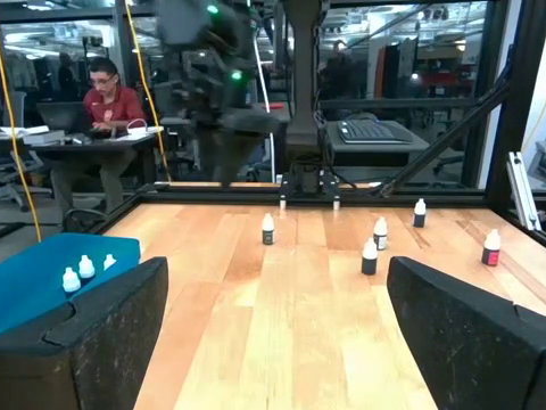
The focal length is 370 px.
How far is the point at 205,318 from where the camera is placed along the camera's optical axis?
0.40 metres

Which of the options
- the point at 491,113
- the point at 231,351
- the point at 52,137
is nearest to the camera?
the point at 231,351

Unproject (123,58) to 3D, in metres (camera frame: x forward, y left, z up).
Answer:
(2.845, 1.190, 1.161)

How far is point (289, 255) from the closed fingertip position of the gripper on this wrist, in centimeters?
44.1

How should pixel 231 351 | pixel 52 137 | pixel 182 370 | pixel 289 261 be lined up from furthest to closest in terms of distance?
pixel 52 137
pixel 289 261
pixel 231 351
pixel 182 370

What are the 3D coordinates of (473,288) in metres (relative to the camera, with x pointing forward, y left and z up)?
(0.085, -0.045, -0.019)

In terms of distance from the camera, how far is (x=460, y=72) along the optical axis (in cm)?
285.0

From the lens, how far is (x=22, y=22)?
3016 mm

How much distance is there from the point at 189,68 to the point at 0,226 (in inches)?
112.81

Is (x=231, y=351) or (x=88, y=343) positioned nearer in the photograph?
(x=88, y=343)

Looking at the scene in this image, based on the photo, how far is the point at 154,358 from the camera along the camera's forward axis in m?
0.34

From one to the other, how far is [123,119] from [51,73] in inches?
61.99

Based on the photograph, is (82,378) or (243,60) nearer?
(82,378)

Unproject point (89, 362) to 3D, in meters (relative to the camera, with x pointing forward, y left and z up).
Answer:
(0.062, 0.033, -0.028)

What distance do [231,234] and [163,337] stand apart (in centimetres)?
27.1

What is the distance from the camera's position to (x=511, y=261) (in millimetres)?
532

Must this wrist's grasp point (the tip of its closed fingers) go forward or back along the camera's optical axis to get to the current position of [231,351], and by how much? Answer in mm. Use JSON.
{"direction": "forward", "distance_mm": 241}

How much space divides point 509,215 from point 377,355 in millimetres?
506

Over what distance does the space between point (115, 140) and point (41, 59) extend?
1.95 meters

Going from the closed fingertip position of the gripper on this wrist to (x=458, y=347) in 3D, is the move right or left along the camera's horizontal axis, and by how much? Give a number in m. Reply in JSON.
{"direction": "right", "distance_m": 0.036}

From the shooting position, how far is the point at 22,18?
9.872 ft

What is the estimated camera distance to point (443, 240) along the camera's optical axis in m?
0.60

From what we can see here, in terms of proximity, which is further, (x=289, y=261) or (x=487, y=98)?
(x=487, y=98)

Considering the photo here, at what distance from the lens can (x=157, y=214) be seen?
714 mm

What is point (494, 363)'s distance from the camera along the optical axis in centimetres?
6.9

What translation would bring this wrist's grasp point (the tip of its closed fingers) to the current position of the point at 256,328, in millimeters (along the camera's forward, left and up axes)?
(276, 21, -110)
